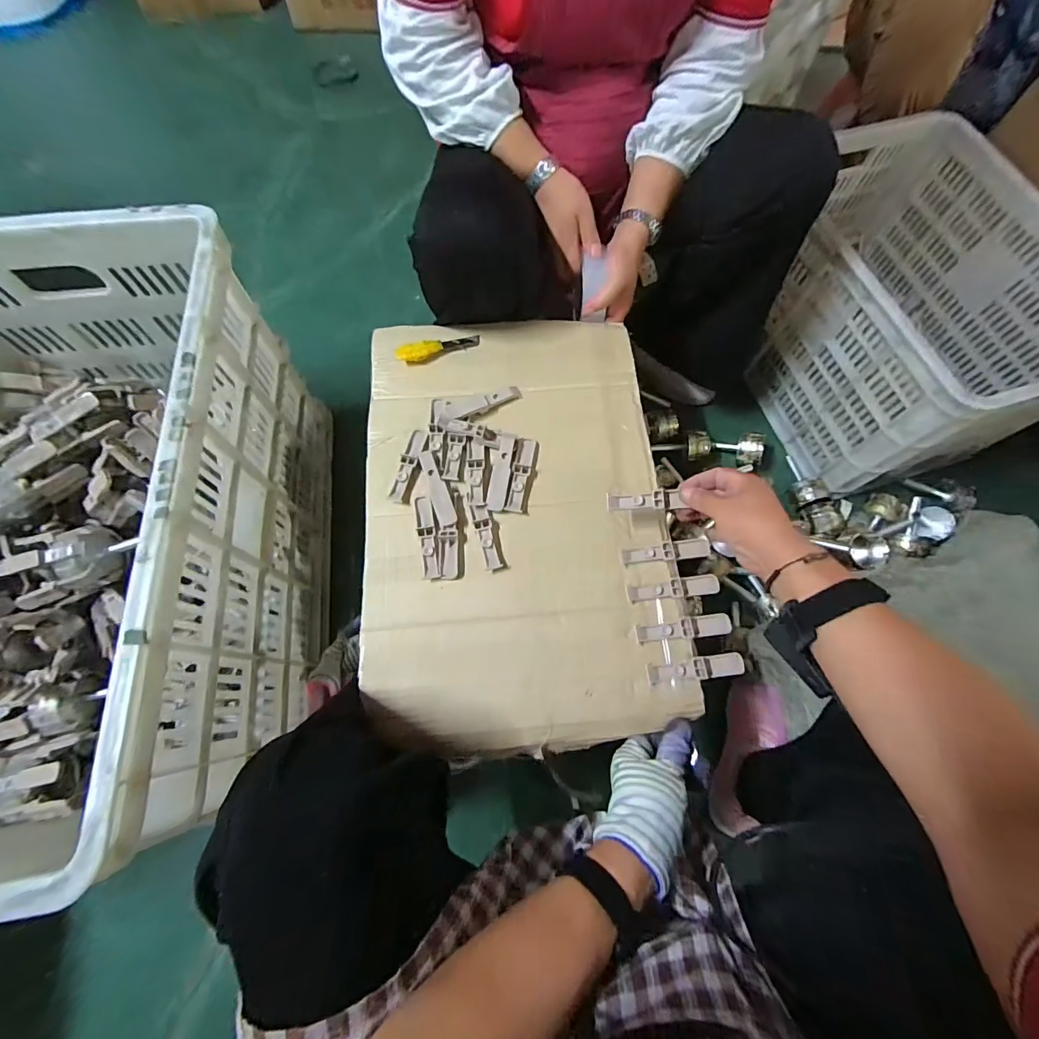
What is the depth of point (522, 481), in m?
0.52
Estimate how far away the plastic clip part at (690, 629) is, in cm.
46.8
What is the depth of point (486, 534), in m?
0.49
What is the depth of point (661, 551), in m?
0.49
